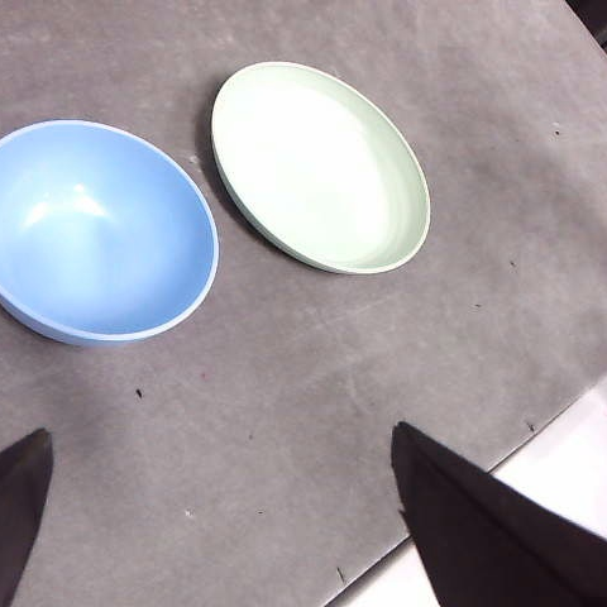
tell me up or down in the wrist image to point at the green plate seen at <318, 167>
Go up.
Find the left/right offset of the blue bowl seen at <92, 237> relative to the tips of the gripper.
Just about 83 millimeters left.
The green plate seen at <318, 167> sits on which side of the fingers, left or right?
It's right for the green plate seen at <318, 167>.
